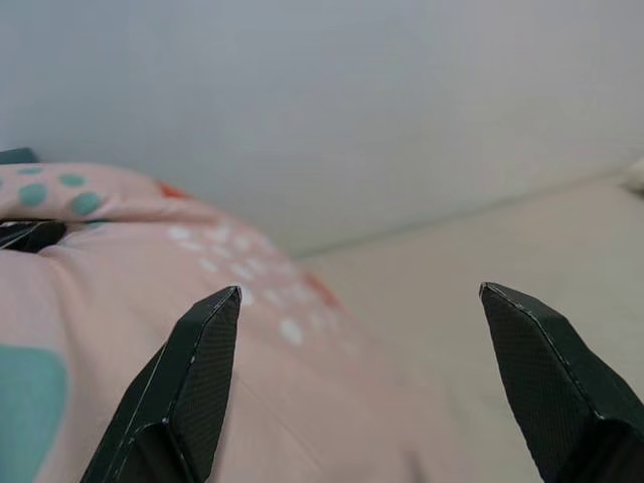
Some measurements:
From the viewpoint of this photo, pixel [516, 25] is 33.7in away.
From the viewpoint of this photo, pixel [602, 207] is 34.5in away.
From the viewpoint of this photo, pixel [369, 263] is 35.0in away.
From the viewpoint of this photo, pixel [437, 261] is 33.3in away.
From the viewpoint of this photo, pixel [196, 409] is 3.0in away.
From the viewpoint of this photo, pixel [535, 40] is 34.2in away.
